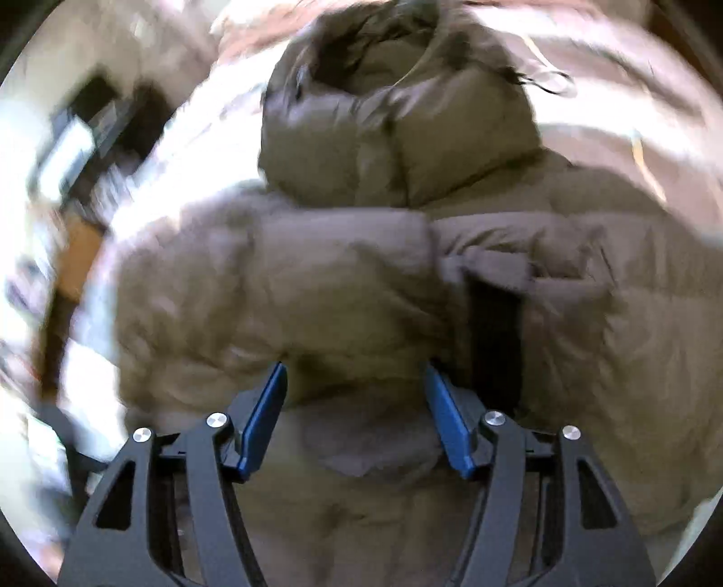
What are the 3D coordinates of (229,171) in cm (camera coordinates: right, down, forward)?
(-19.1, -18.5, 35.5)

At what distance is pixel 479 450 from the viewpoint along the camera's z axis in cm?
6.5

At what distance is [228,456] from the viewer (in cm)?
6.4

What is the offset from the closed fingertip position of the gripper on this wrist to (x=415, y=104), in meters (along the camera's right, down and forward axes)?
(0.039, -0.167, 0.026)

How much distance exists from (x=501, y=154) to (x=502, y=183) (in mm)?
24

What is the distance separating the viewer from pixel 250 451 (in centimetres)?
7.0

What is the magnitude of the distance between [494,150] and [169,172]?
0.597 metres

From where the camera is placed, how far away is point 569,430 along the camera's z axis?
0.061 m

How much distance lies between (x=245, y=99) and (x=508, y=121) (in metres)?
0.530

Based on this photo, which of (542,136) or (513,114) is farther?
(542,136)

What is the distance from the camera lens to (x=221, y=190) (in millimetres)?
345

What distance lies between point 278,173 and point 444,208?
0.147m

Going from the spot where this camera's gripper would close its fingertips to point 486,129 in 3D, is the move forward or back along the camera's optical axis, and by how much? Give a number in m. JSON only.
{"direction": "forward", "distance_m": 0.038}

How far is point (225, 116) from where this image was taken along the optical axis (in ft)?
1.467

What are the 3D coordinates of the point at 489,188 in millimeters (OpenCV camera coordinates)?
(103, -84, 189)

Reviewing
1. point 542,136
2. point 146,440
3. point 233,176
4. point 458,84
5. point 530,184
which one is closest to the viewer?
point 146,440

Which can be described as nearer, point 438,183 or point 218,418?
point 218,418

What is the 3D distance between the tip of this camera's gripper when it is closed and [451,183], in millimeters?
156

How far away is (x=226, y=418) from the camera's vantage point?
7.5cm

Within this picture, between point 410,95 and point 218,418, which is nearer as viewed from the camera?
point 218,418

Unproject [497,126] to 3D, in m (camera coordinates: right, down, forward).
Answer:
(0.108, -0.130, 0.167)

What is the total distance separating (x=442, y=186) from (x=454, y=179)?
1.1cm

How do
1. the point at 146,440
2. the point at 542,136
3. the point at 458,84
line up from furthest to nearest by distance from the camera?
the point at 542,136, the point at 458,84, the point at 146,440

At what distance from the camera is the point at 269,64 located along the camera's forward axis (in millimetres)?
502

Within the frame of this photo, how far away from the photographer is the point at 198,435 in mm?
66

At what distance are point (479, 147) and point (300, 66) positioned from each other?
0.584 ft

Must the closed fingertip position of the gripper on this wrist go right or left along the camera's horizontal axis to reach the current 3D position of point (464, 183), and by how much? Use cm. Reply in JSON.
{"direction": "right", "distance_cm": 8.2}
